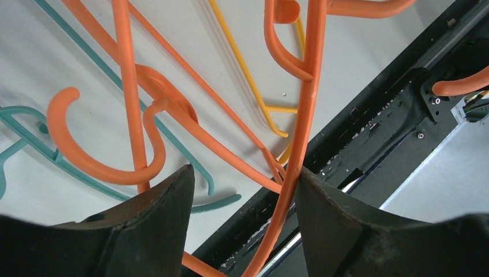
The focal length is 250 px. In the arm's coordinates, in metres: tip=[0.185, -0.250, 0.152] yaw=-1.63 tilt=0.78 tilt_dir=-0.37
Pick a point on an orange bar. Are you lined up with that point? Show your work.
Orange bar: pixel (300, 145)
Going straight down, the gripper lands at: (209, 137)
Error right in the image ≈ 0.021 m
Error up in the image ≈ 0.018 m, ignoring height (the point only appears below the landing spot because of the viewpoint)
Image right, in the arm's axes = (cos(yaw), sin(yaw)) = (cos(-1.63), sin(-1.63)) = (-0.059, -0.998)
Image up, in the arm's axes = (-sin(yaw), cos(yaw)) = (0.998, -0.059)
Move = error right * image right + error up * image up = 0.021 * (-0.059, -0.998) + 0.018 * (0.998, -0.059) = (0.017, -0.022) m
Goal = tip + move = (0.185, -0.250) + (0.017, -0.022) = (0.202, -0.272) m
Length of the move = sqrt(0.017^2 + (-0.022)^2) = 0.028 m
Lined up (within 0.02 m)? 0.028 >= 0.02, so no
